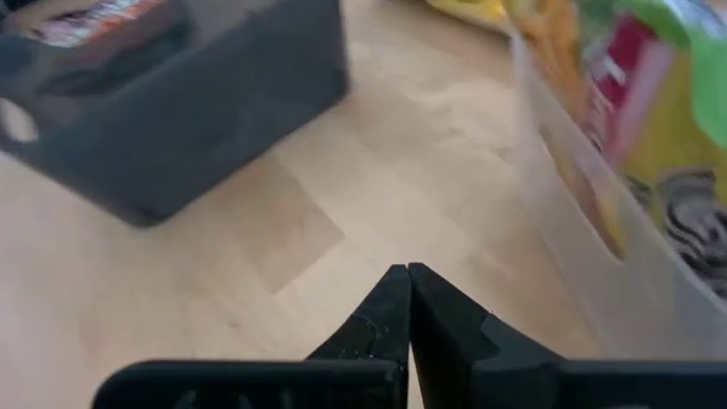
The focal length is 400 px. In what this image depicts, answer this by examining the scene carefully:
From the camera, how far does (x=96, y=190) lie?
0.20m

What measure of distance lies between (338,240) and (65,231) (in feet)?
0.61

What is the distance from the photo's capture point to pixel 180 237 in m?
0.23

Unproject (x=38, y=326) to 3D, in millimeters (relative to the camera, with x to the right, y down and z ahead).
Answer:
(-178, 67, 213)

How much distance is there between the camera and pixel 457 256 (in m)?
0.19

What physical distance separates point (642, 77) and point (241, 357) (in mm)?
182

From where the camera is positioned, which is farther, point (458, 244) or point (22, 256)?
point (22, 256)

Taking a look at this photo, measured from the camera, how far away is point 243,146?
24.4 centimetres

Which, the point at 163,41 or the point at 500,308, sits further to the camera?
the point at 163,41

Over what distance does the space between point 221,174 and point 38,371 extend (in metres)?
0.14

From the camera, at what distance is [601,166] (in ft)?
0.38

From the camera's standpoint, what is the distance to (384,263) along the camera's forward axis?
7.69 inches

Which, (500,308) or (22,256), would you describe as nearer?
(500,308)

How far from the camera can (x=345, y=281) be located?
194 millimetres

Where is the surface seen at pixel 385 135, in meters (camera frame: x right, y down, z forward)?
(0.014, -0.043, 0.248)

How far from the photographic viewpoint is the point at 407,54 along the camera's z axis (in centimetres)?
29.5

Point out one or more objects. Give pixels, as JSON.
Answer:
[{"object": "tub", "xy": [584, 234]}]

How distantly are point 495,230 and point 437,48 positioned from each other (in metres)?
0.16
